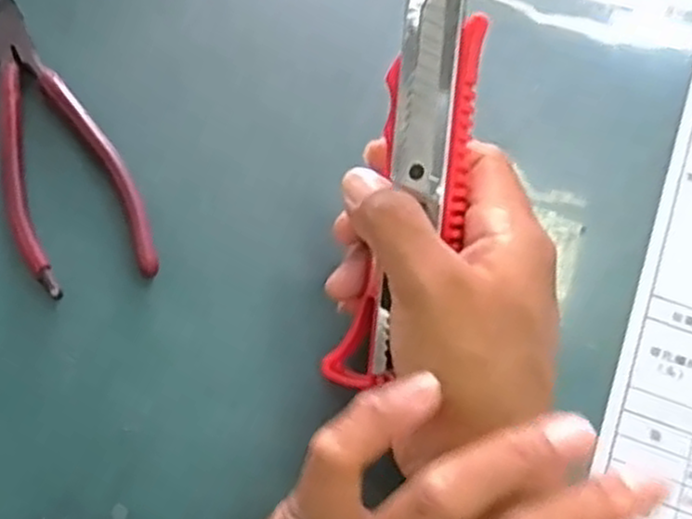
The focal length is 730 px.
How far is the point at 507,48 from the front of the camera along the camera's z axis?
0.369 metres

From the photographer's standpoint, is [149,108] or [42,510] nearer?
[42,510]

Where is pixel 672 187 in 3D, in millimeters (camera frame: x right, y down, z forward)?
(132, -27, 364)

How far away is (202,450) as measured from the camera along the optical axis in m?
0.275

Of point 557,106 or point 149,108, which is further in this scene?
point 557,106

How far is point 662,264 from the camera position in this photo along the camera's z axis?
34.9 cm

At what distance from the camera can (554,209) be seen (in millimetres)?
349

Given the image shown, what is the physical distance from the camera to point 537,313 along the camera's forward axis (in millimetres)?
246

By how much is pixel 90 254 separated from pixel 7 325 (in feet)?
0.149

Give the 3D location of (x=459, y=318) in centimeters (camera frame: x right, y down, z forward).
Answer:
(3.2, 1.9, 23.8)

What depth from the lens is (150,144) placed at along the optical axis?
1.059 ft

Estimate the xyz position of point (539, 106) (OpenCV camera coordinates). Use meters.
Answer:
(0.079, -0.065, 0.366)

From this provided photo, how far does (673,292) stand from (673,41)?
0.122m

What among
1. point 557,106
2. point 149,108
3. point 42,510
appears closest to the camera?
point 42,510

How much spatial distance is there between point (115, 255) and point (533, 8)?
0.221 meters

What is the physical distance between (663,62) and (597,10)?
0.038 meters

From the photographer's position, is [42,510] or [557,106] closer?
[42,510]

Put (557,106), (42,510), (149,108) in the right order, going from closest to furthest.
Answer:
(42,510)
(149,108)
(557,106)

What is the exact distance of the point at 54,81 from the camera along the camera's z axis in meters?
0.308

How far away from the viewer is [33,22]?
0.320m

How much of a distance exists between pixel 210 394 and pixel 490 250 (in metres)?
0.115

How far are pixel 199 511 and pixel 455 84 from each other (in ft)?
0.580

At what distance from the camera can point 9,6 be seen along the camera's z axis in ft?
1.055
